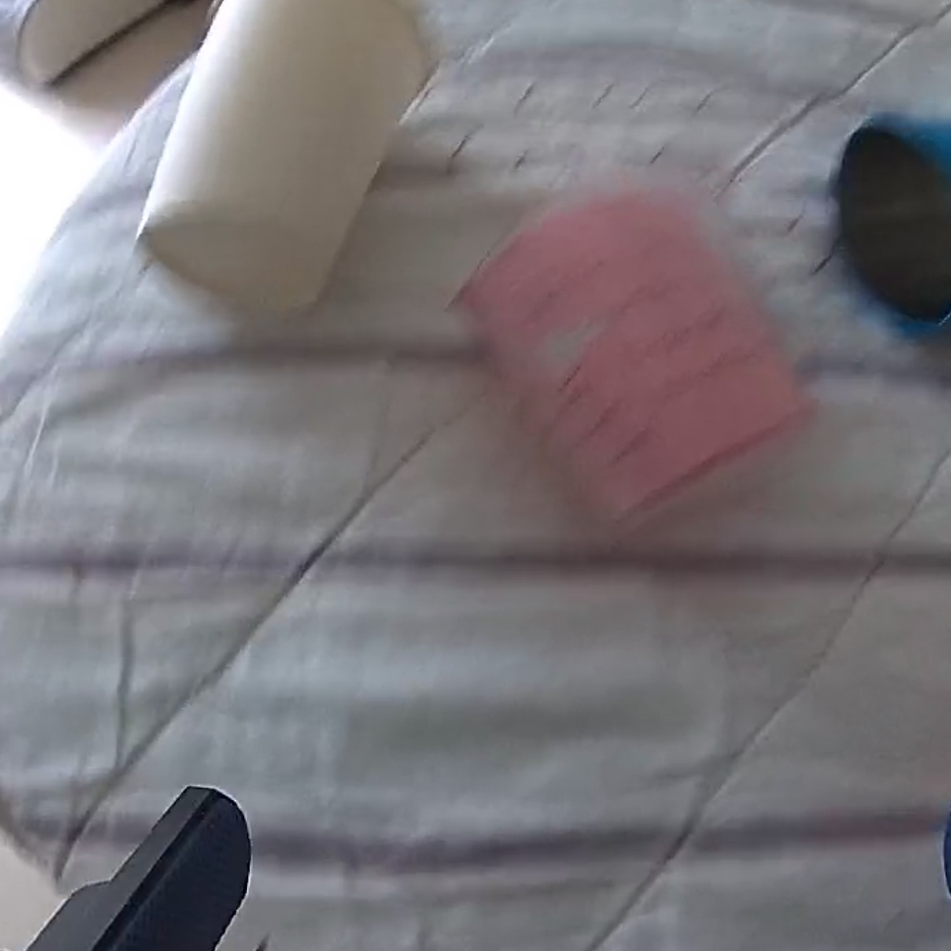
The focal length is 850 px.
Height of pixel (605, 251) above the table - 2.1 in
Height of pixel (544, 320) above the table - 1.7 in
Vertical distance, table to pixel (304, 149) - 1.6 in
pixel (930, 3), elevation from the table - 0.0 in
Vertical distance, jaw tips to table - 2.3 in
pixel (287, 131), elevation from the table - 1.8 in
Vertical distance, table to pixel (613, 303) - 2.0 in
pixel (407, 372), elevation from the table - 0.0 in
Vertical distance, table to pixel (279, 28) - 2.4 in
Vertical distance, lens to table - 7.6 in
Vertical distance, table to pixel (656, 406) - 1.8 in
